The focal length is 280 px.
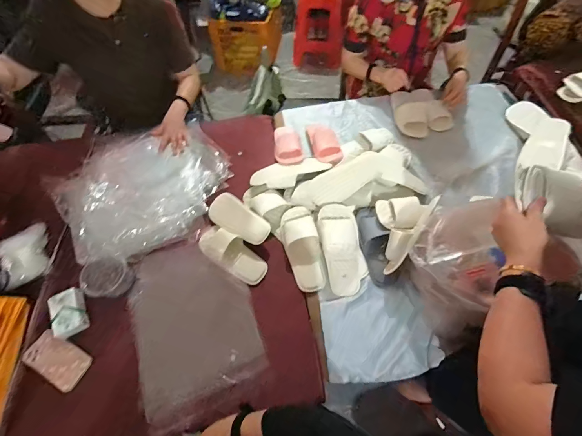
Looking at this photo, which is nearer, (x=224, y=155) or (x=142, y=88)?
(x=224, y=155)

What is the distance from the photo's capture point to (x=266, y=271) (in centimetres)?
78.8

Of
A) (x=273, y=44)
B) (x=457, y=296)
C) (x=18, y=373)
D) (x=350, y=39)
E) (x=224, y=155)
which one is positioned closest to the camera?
(x=457, y=296)

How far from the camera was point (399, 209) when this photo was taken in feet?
2.539

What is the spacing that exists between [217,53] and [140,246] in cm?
165.4

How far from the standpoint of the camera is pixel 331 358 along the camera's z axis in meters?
0.692

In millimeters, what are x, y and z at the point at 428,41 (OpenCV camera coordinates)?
(503, -647, 1038)

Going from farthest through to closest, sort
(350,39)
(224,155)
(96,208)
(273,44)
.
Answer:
(273,44), (350,39), (224,155), (96,208)

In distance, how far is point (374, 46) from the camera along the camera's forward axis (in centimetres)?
107.1

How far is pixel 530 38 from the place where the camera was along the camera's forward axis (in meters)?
1.043

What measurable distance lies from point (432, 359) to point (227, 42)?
2100 mm

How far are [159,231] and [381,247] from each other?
24.14 inches

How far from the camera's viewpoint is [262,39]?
1.898 metres

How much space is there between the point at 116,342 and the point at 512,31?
1.899 metres

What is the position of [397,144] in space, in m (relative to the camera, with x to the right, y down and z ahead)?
(0.363, -0.251, 0.961)

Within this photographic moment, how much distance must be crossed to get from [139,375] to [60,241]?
449 millimetres

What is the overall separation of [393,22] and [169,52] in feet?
3.281

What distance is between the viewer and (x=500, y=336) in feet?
1.252

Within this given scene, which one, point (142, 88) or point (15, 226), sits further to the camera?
point (142, 88)

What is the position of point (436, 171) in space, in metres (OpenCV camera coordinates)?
(0.490, -0.157, 0.955)

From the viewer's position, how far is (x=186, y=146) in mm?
1008

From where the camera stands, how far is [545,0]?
45.88 inches

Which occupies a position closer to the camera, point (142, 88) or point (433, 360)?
point (433, 360)
